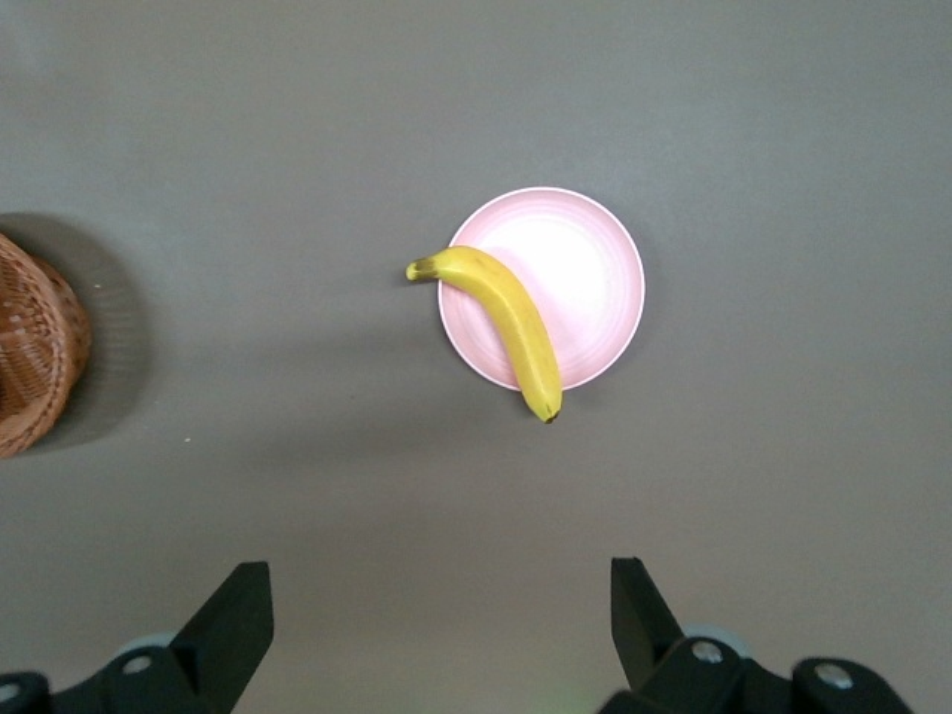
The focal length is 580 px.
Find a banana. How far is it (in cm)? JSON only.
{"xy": [461, 267], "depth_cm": 52.8}
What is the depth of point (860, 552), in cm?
60.5
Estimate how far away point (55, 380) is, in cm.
54.4
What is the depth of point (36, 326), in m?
0.58
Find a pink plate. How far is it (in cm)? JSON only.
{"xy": [570, 252], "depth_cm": 55.8}
